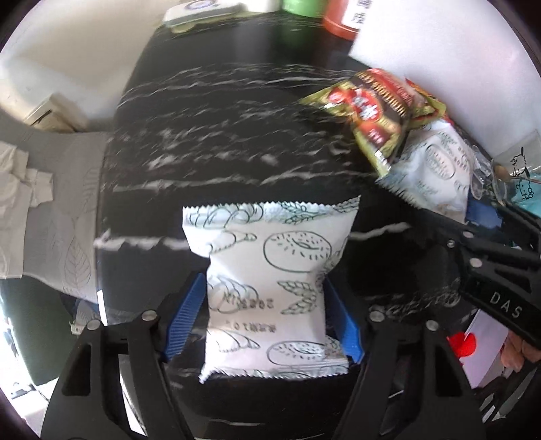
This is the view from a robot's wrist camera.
<question>At what distance from the camera does the point at (x=131, y=143) appear?
[a] 2.3 in
[b] 5.4 in
[c] 3.5 in
[d] 1.5 in</question>
<answer>b</answer>
<question>How far off is the point at (x=214, y=358) from whoever took this picture?
[a] 3.4 in
[b] 6.7 in
[c] 1.7 in</question>
<answer>a</answer>
<question>In this photo, does the point at (x=395, y=197) lie less than 2.8 in from the point the shot was taken from?
[a] No
[b] Yes</question>
<answer>a</answer>
<question>I'd like the distance from the camera to the point at (x=240, y=180).
[a] 2.8 in
[b] 5.3 in
[c] 9.9 in
[d] 1.5 in</question>
<answer>b</answer>
<question>Need depth of the point at (x=228, y=298) from the camera.
[a] 15.6 in
[b] 1.8 in
[c] 7.6 in
[d] 3.7 in</question>
<answer>d</answer>
